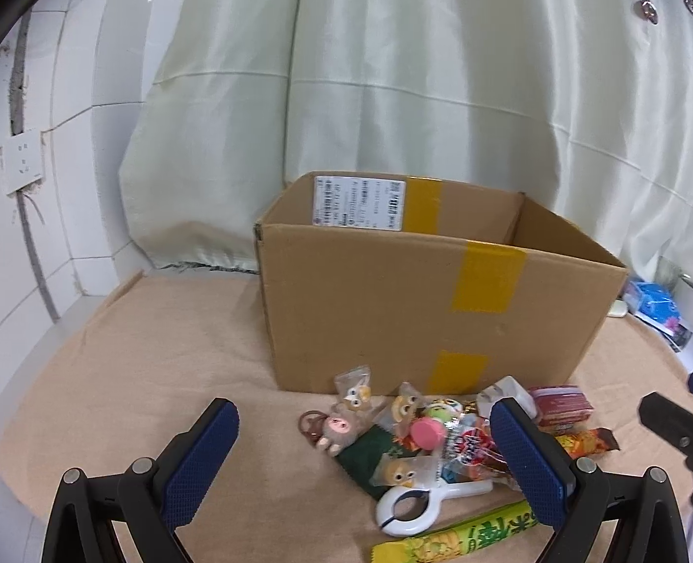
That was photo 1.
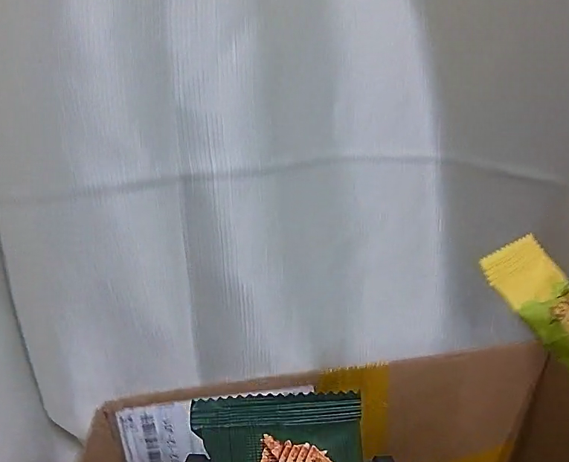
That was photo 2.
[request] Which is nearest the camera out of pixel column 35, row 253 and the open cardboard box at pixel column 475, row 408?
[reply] pixel column 35, row 253
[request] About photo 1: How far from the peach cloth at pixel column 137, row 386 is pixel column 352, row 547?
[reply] 26.8 cm
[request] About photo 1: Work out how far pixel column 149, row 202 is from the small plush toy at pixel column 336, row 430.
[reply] 38.8 cm
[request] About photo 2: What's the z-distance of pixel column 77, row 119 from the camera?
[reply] 19.0 cm
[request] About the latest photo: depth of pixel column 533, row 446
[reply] 30.6 cm
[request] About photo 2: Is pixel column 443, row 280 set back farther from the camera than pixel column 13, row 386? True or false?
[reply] true
